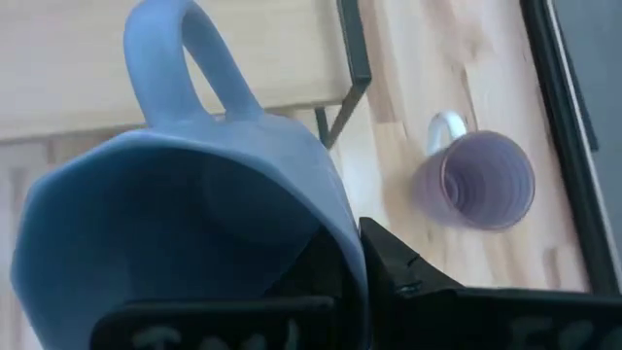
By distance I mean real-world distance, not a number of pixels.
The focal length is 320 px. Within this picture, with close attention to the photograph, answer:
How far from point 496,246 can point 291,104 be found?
301mm

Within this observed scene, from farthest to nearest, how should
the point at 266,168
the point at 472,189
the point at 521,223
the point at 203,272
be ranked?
the point at 521,223
the point at 472,189
the point at 203,272
the point at 266,168

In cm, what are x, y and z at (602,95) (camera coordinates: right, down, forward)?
(126.6, -35.7, 136.0)

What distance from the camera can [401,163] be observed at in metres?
0.37

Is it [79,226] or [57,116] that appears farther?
[57,116]

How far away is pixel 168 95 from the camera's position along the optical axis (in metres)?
0.08

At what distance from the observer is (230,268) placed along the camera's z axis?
136mm

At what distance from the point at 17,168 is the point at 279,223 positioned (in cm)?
35.3

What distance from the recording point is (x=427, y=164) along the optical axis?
0.978ft

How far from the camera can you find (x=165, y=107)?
0.08m

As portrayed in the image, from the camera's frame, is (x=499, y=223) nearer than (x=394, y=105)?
Yes

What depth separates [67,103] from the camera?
20.2cm

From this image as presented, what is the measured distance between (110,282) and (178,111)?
63 millimetres

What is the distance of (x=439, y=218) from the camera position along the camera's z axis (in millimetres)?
293

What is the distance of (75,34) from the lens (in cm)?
20.8

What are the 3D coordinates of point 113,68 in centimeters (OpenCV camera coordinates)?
(-13.2, -7.3, 20.7)

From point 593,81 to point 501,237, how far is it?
150.8 cm
